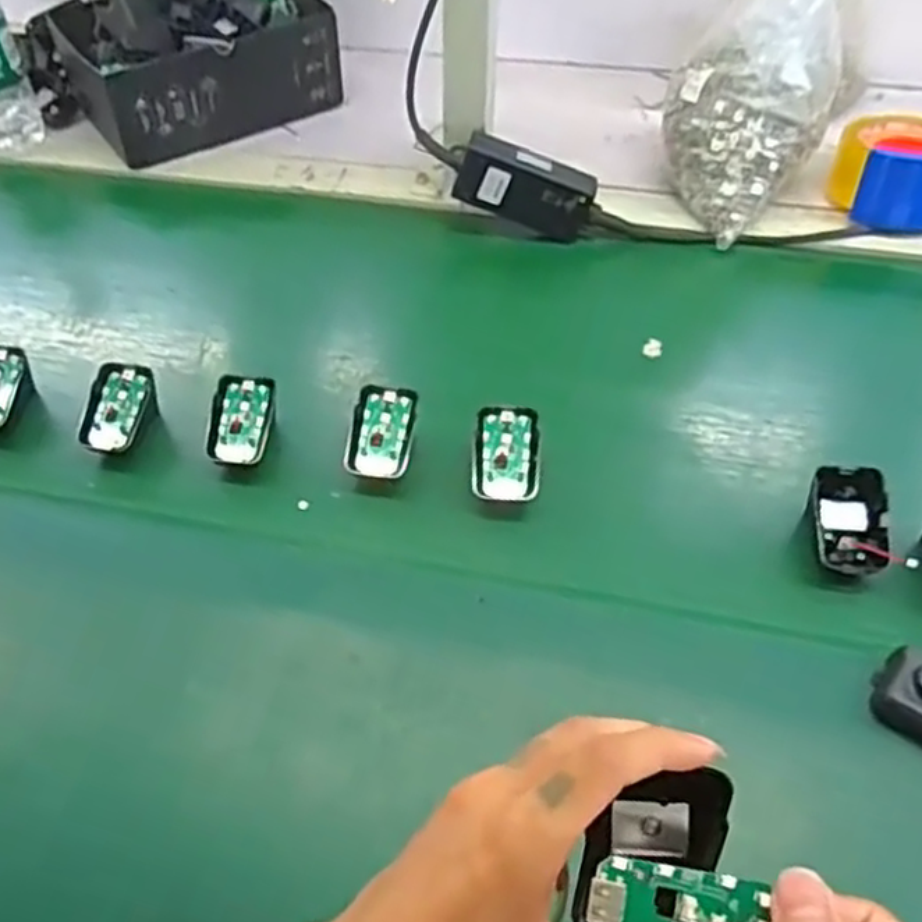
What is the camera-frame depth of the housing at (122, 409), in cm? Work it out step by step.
Opposite edges: (117, 362), (117, 457)
Real size across the view ≈ 7.0 cm
Size in pixels = 457 - 362 = 95 px
Focal length ≈ 900 px
Depth = focal length × real size / size in pixels = 900 × 7.0 / 95 = 66.3 cm
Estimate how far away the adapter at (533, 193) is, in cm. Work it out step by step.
Opposite edges: (458, 165), (590, 218)
Real size across the view ≈ 12.1 cm
Size in pixels = √((590 - 458)² + (218 - 165)²) = 142 px
Depth = focal length × real size / size in pixels = 900 × 12.1 / 142 = 76.7 cm
